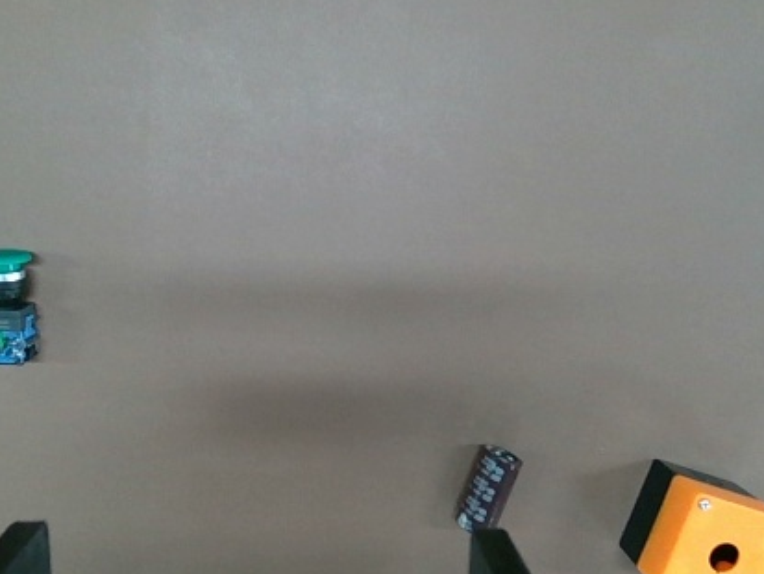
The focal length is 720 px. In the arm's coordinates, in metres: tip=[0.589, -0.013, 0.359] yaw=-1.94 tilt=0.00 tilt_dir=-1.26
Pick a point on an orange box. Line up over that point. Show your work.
Orange box: at (702, 539)
Spot straight below the gripper: (292, 310)
Error right in the picture ~ 0.280 m
Error up in the picture ~ -0.155 m
Picture right, in the arm's axes = (cos(yaw), sin(yaw)) = (cos(-1.94), sin(-1.94)) = (-0.361, -0.933)
Picture up, in the arm's axes = (-sin(yaw), cos(yaw)) = (0.933, -0.361)
Move = error right * picture right + error up * picture up = 0.280 * (-0.361, -0.933) + (-0.155) * (0.933, -0.361) = (-0.246, -0.205) m
Goal = tip + move = (0.589, -0.013) + (-0.246, -0.205) = (0.343, -0.218) m
Distance to move = sqrt((-0.246)**2 + (-0.205)**2) = 0.320 m
Already lined up (within 0.02 m)? 0.320 >= 0.02, so no
